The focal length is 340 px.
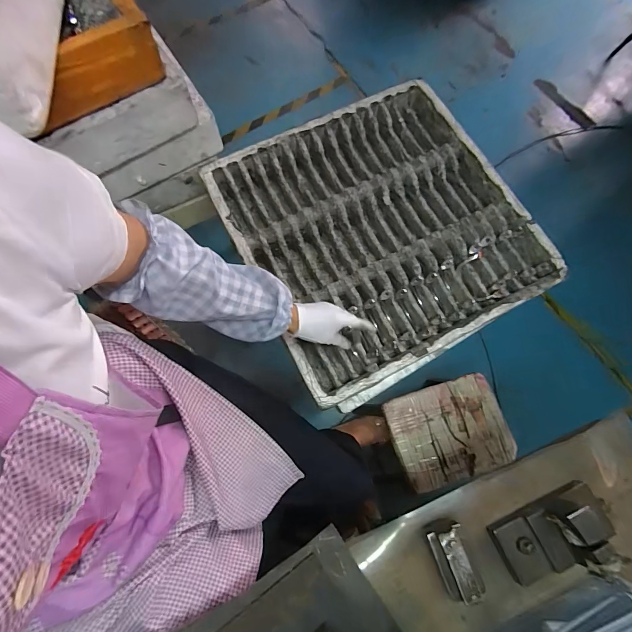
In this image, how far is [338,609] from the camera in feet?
1.27

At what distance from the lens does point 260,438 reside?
0.53 metres

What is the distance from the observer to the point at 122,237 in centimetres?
30.9

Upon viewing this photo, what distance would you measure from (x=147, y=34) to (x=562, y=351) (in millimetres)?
1523

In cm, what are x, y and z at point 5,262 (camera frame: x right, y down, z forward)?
(-16.4, -2.8, 17.9)

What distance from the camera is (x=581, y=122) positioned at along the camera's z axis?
1701 millimetres

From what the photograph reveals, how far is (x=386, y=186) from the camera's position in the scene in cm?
72.1

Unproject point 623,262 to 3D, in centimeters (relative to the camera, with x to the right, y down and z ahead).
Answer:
(114.3, -19.6, 129.2)

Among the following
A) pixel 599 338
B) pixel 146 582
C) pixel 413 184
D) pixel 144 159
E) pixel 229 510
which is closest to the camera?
pixel 146 582

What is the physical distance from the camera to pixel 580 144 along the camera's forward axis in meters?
1.64

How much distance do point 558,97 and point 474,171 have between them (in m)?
1.49

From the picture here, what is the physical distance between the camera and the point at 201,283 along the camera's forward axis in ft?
1.46

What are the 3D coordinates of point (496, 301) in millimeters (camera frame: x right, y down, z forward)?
(344, -28, 658)

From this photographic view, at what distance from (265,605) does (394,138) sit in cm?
88.3

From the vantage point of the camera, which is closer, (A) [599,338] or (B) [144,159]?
(B) [144,159]

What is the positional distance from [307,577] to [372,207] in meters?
0.64

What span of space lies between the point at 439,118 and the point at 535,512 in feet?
2.60

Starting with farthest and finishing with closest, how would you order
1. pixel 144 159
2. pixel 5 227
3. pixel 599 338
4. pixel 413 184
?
pixel 599 338, pixel 413 184, pixel 144 159, pixel 5 227

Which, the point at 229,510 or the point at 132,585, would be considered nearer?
the point at 132,585

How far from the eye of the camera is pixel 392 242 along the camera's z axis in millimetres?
717

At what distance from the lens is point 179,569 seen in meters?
0.44

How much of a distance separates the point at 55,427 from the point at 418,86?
92.1 centimetres

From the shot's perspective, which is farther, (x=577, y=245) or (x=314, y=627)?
(x=577, y=245)
